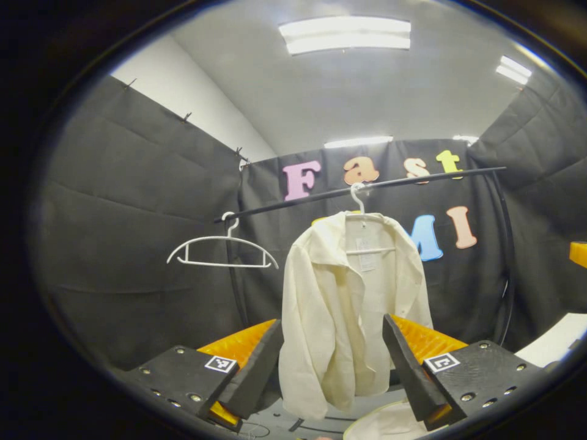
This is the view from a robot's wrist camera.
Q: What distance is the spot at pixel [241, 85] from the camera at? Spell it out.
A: one hundred sixty-eight centimetres
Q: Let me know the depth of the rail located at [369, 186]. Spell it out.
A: fifty-one centimetres
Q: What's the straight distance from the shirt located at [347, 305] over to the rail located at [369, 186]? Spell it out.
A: thirty-six centimetres
